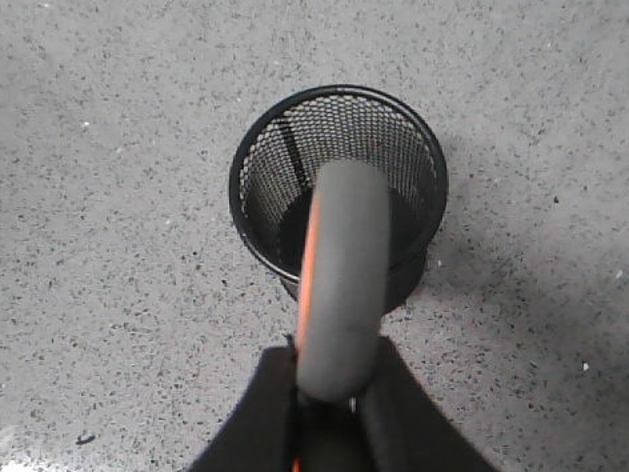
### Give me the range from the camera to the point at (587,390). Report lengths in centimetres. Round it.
32 cm from the camera.

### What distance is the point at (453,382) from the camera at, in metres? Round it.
The camera is 0.32 m from the point at (453,382).

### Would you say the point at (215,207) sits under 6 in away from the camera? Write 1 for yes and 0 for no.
0

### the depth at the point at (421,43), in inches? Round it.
Somewhere near 15 in.

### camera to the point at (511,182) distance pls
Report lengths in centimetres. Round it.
I'd say 35 cm.

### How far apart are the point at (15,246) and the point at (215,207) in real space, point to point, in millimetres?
114 mm

